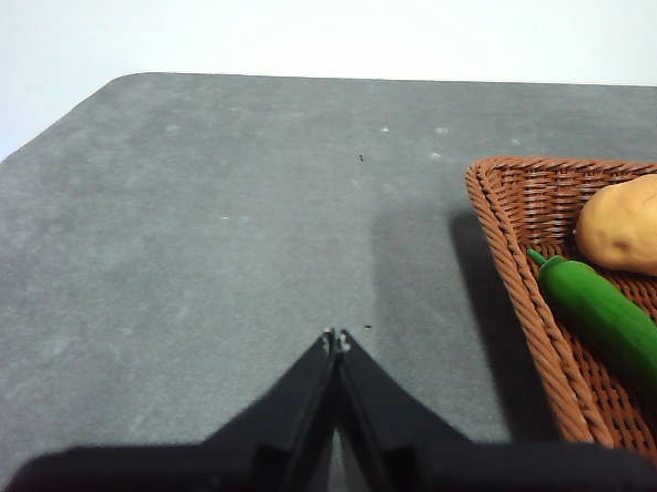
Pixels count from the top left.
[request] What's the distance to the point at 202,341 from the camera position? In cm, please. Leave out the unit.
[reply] 29
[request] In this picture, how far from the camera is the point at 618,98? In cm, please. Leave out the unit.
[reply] 68
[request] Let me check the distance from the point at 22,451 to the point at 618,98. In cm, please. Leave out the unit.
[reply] 75
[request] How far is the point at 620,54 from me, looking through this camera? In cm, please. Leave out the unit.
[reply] 71
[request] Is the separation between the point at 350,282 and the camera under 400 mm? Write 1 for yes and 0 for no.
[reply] 1
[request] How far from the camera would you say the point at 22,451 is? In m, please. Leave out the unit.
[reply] 0.23
